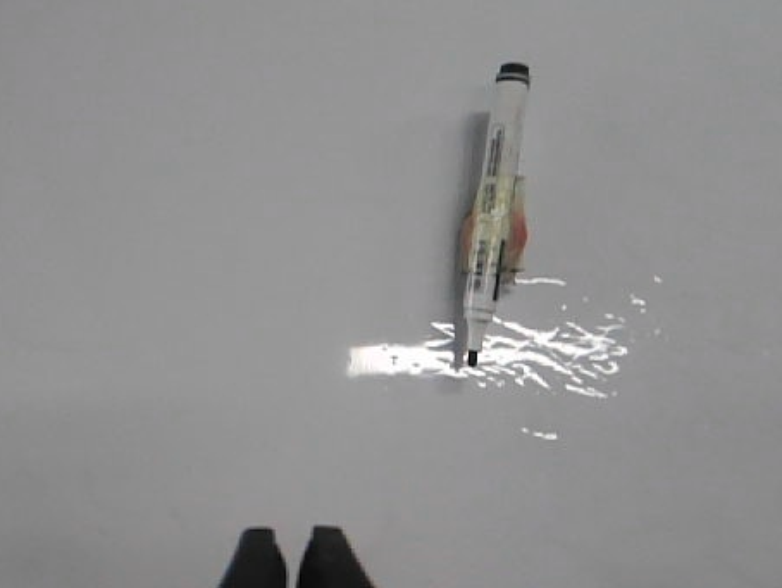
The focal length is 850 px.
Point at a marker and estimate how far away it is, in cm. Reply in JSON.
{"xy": [488, 266], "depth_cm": 37.4}
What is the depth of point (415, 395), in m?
0.40
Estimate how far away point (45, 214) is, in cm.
40.0
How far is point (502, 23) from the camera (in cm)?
40.4
